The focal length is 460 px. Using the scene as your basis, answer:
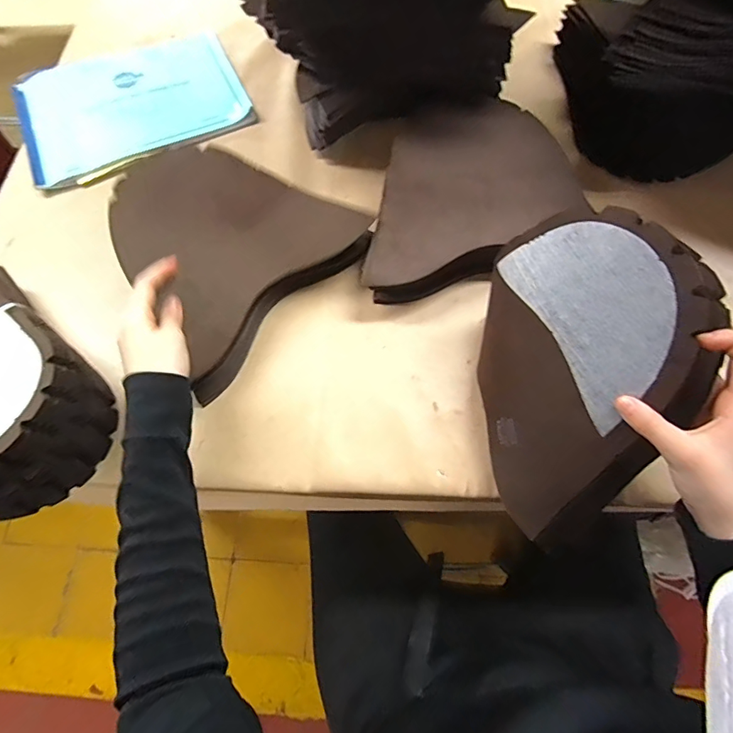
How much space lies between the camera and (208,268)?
0.456 meters

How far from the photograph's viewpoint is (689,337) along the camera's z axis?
0.319m

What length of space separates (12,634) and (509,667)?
3.731ft

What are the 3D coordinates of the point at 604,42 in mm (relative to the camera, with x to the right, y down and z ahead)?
(278, -378, 525)

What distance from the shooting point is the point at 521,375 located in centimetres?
39.1

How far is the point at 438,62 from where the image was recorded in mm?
494

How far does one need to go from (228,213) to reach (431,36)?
281 mm

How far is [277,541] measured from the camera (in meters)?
1.143

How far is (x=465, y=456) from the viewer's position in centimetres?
44.7

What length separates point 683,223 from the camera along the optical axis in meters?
0.531

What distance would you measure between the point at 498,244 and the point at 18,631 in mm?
1298

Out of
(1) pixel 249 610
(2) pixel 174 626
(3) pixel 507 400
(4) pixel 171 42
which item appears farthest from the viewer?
(1) pixel 249 610

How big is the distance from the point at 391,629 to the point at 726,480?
0.370 metres

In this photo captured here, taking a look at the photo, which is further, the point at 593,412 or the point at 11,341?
the point at 11,341

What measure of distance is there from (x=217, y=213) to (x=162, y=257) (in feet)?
0.259

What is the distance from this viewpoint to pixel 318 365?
0.491 m

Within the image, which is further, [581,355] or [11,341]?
[11,341]

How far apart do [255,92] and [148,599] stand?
0.629m

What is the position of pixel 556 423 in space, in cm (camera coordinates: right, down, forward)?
(15.6, 4.7, 37.8)

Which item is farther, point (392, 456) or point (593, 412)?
point (392, 456)

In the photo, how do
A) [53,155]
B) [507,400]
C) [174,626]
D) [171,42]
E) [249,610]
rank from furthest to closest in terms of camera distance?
1. [249,610]
2. [171,42]
3. [53,155]
4. [507,400]
5. [174,626]

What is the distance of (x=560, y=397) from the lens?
371 millimetres

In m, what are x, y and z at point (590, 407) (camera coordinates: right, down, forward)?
(0.175, 0.032, 0.358)
